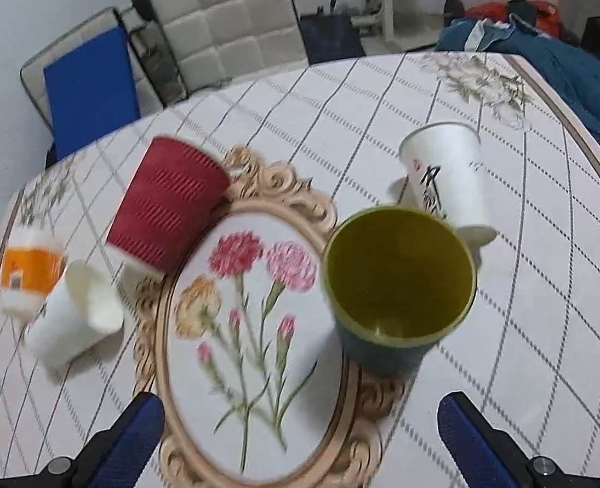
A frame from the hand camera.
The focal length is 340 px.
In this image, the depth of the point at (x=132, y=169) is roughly 37.8 cm.
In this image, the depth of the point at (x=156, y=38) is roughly 154.0 cm.
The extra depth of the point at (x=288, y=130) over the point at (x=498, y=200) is 8.4 cm.
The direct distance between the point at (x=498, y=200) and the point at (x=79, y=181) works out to 51.0 cm.
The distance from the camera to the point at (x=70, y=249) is 33.5 cm.
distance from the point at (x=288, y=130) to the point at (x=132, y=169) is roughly 19.7 cm
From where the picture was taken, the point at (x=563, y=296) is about 21.7 cm away.
